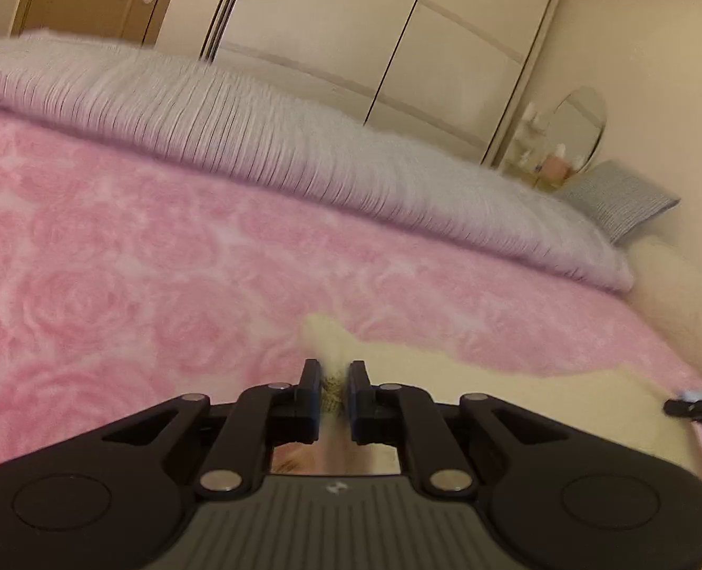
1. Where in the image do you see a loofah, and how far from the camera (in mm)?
I don't see a loofah.
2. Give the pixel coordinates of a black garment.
I can't tell, because I don't see any black garment.
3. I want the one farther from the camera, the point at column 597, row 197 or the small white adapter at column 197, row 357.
I don't see the small white adapter anywhere in the frame.
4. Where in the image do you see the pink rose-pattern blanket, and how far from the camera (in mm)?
column 80, row 264, 305 millimetres
